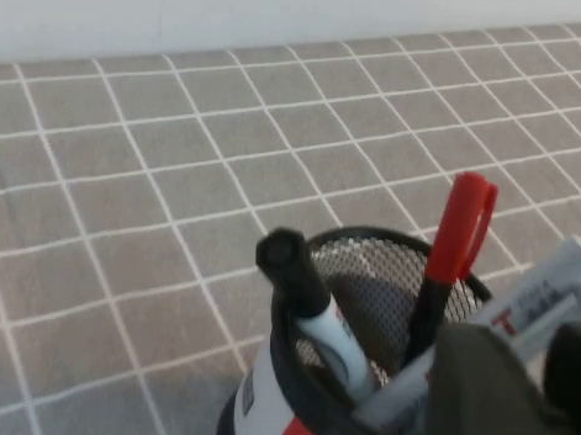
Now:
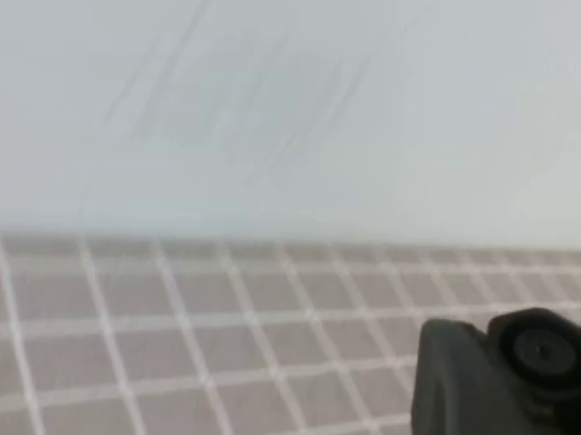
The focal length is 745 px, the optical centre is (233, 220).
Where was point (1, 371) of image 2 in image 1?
[118, 154]
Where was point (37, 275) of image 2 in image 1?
[133, 80]
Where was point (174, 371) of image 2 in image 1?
[261, 146]
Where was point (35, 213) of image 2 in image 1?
[122, 26]
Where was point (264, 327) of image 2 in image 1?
[337, 107]
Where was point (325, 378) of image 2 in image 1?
[396, 144]
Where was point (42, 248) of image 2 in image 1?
[133, 58]
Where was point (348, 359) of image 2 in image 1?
[417, 127]
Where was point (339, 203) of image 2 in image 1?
out of view
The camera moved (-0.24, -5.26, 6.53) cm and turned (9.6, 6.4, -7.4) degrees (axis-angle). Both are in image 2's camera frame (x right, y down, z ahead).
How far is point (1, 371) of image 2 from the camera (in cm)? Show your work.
Match in image 1: (118, 154)
Lens distortion: small
With the camera's turn undone = (118, 154) rotated by (-9.6, -6.4, 7.4) degrees = (33, 259)
Shift in y = 259 − 371 = -112 px
Pixels from centre = 259 − 220 = 39 px
Depth = (focal length × move down − pixels from centre × move ahead) ÷ shift = (745 × (-5.26) − 39 × 6.53) ÷ (-112) = (-3918.7 − 254.67) ÷ (-112) = -4173.37 ÷ (-112) = 37.3 cm
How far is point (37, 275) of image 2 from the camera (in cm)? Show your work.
Match in image 1: (133, 80)
Lens distortion: small
With the camera's turn undone = (133, 80) rotated by (-9.6, -6.4, 7.4) degrees = (60, 188)
Shift in y = 188 − 275 = -87 px
Pixels from centre = 188 − 220 = -32 px
Depth = (focal length × move down − pixels from centre × move ahead) ÷ shift = (745 × (-5.26) − (-32) × 6.53) ÷ (-87) = (-3918.7 − (-208.96)) ÷ (-87) = -3709.74 ÷ (-87) = 42.6 cm
